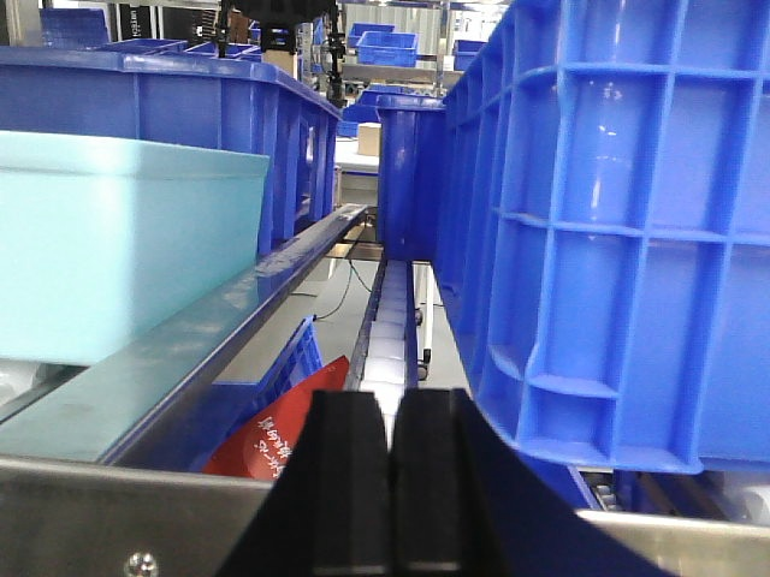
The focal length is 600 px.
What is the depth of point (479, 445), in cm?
8.7
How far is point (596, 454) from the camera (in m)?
0.209
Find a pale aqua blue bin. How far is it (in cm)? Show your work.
Location: (122, 228)
Opposite edges: (121, 347), (134, 140)
Size in the image = √((134 - 121)² + (347 - 140)²) = 207 px
Real size ≈ 9.0 cm
Distance from the camera = focal length · real size / size in the image = 600 · 9.0 / 207 = 26.1 cm
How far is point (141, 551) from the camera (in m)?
0.167
